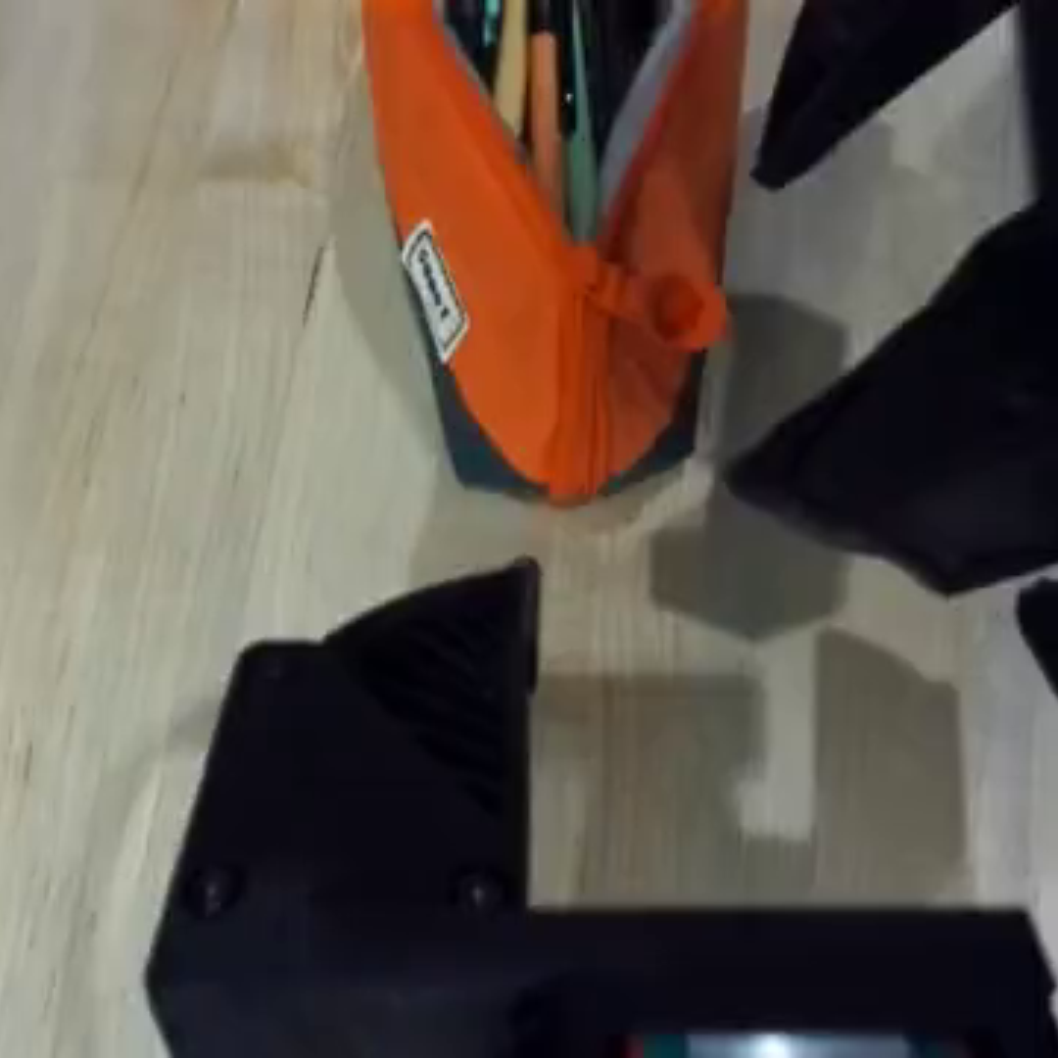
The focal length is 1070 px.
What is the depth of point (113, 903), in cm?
31.1
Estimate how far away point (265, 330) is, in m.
0.356
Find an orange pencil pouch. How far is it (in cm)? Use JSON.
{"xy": [571, 324], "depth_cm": 26.9}
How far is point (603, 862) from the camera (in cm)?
31.8
